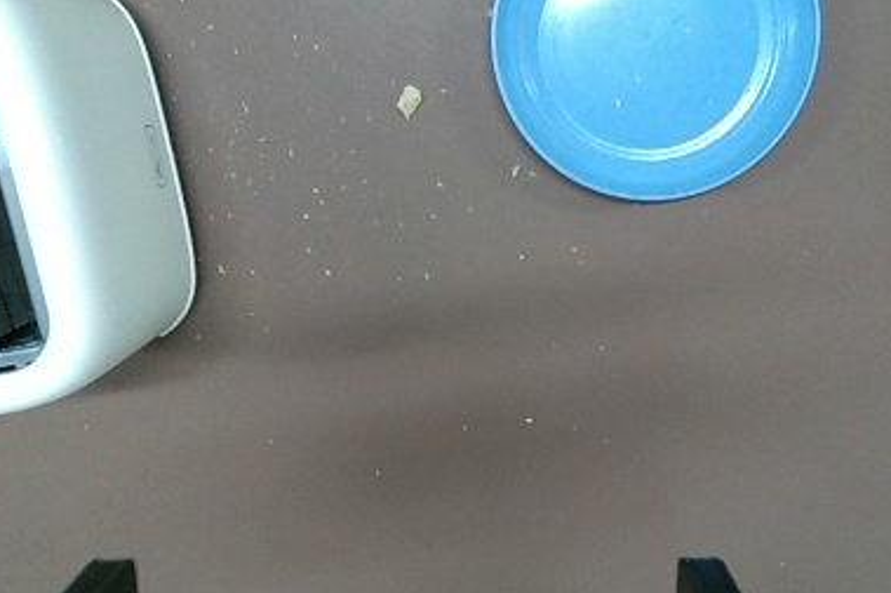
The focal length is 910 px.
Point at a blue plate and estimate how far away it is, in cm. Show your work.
Pixel: (654, 31)
Edge pixels: (490, 32), (821, 32)
Size in the image = 821 - 490 = 331 px
True size: about 20.1 cm
Distance = focal length * true size / size in the image = 910 * 20.1 / 331 = 55.3 cm
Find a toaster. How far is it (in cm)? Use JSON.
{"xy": [97, 140], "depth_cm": 47.2}
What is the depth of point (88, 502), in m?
0.632
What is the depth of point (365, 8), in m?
0.574
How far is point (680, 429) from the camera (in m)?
0.615
